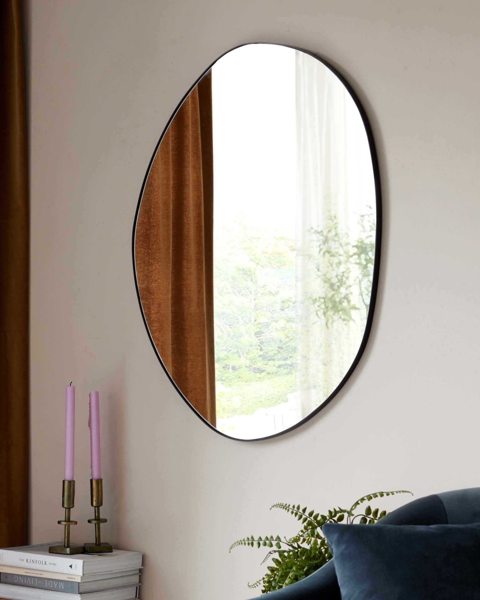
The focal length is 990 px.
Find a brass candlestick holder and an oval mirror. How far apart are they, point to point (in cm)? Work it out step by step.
Brass candlestick holder: at (97, 519), depth ≈ 231.9 cm
Oval mirror: at (262, 242), depth ≈ 217.2 cm
Difference across the image ≈ 74.8 cm
Depth difference = 231.9 - 217.2 = 14.7 cm
Straight-line distance = √(difference across the image² + depth difference²) = √(74.8² + 14.7²) = 76.2 cm
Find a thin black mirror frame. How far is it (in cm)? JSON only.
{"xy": [375, 261], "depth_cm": 200.2}
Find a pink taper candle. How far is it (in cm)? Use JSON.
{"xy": [70, 431], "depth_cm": 232.1}
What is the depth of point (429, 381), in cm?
193.5
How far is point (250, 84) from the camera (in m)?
2.201
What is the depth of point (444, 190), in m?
1.942
